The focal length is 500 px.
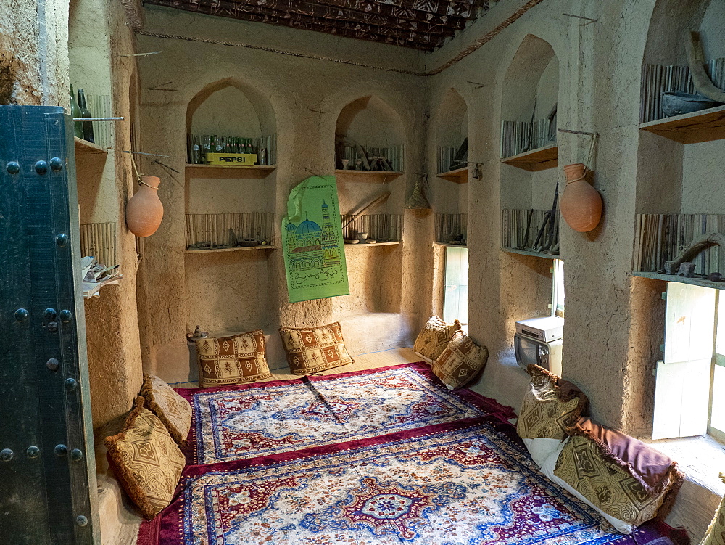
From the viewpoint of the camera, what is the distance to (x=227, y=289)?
18.9 ft

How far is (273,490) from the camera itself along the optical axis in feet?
10.5

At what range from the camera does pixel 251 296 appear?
591 centimetres

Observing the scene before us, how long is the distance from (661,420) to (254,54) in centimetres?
486

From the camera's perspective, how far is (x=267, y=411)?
4387mm

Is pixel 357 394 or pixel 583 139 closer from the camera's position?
pixel 583 139

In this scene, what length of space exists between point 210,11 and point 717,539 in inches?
219

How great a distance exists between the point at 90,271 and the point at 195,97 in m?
3.52

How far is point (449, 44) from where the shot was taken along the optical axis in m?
5.54

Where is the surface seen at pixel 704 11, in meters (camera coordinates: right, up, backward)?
(2.07, 1.58, -3.00)

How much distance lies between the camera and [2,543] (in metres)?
1.60

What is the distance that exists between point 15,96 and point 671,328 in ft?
11.7

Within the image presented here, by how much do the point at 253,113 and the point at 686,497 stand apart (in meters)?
5.22

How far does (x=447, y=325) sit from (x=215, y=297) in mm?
2700

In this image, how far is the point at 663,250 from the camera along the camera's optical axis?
3104 millimetres

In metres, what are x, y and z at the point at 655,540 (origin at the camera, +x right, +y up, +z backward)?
(1.61, -1.47, -2.72)

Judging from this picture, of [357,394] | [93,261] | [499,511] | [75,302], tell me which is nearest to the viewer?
[75,302]

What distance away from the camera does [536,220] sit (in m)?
4.68

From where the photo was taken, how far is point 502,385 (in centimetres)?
468

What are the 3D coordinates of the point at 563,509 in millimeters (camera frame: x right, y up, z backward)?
(1221, -1434, -3010)

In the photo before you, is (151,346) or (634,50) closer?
(634,50)

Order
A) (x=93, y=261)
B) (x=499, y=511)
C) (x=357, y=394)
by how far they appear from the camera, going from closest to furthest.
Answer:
1. (x=93, y=261)
2. (x=499, y=511)
3. (x=357, y=394)

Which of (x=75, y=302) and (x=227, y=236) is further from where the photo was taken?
(x=227, y=236)
